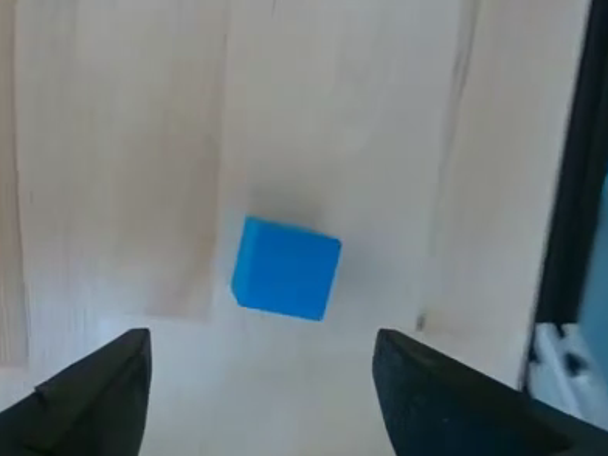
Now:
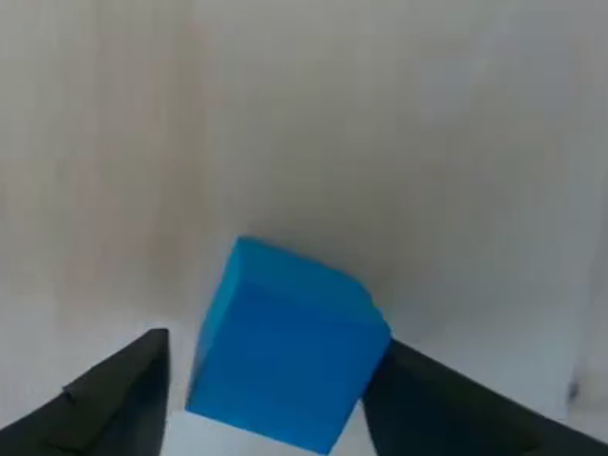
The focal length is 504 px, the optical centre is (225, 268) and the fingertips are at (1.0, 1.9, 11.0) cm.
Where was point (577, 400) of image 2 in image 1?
[424, 328]
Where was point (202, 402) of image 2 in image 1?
[238, 295]
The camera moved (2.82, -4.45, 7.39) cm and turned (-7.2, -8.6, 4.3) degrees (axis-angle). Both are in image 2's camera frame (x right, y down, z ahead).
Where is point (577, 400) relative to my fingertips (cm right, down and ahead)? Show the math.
Same point in image 1: (424, 328)
Lens distortion: small
With the camera's turn undone = (424, 328) rotated by (7.2, 8.6, -4.3) degrees = (518, 247)
Shift in y = 247 - 400 = -153 px
Pixels from centre = 247 - 268 = -21 px
Depth = (focal length × move down - pixels from centre × move ahead) / shift = (504 × (-4.45) - (-21) × 7.39) / (-153) = (-2242.8 - (-155.19)) / (-153) = -2087.61 / (-153) = 13.6 cm
Right of the camera = (x - centre x) × depth / focal length = (577 - 225) × 13.6 / 504 = 9.5 cm
Down from the camera = (y - centre y) × depth / focal length = (400 - 268) × 13.6 / 504 = 3.6 cm
From the fingertips = (right, down, depth) - fingertips = (9.5, 3.6, 13.6) - (1.0, 1.9, 11.0) = (8.5, 1.7, 2.6) cm
Is that point where the fingertips would close? no
